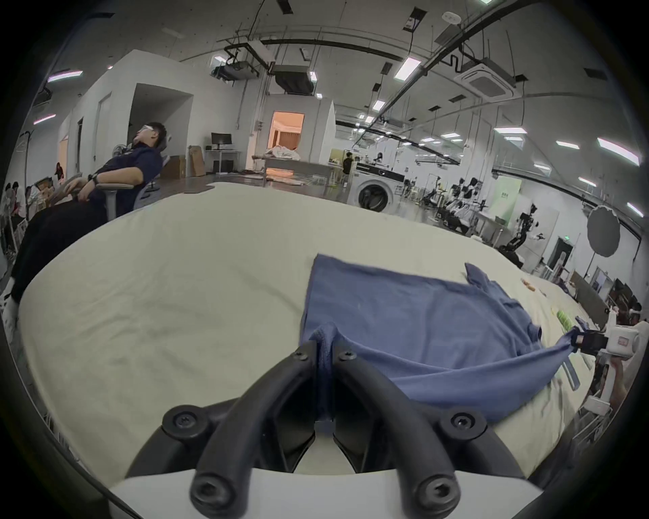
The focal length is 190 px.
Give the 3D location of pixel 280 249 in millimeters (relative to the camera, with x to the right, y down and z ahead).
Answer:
(-100, -23, 421)

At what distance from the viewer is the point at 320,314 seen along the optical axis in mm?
273

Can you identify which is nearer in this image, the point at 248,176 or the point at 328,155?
the point at 248,176

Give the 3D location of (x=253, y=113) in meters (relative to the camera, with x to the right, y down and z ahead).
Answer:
(-2.337, -4.803, 4.790)

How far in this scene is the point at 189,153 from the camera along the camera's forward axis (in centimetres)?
374.9

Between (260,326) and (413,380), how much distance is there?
0.19 m

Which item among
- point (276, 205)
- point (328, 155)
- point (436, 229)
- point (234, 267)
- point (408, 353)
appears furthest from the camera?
point (328, 155)

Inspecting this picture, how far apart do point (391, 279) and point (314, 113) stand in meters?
7.18

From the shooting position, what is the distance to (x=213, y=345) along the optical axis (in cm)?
18.9

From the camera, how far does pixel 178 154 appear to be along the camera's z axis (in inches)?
142.45

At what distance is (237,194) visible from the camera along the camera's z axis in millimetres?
767

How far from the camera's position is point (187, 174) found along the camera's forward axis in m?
3.94

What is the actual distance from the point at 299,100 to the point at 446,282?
7.45 metres

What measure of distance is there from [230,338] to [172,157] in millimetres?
5774

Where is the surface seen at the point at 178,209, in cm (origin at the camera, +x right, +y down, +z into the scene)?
(-48.6, -16.5, 50.0)

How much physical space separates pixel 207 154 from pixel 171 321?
20.679 ft

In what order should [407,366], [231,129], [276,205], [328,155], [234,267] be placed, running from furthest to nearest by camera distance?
1. [328,155]
2. [231,129]
3. [276,205]
4. [234,267]
5. [407,366]

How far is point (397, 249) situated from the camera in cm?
57.6

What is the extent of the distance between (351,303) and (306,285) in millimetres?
84

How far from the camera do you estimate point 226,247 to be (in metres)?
0.38

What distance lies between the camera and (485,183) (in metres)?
5.16

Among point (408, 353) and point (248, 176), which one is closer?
point (408, 353)

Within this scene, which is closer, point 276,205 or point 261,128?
point 276,205
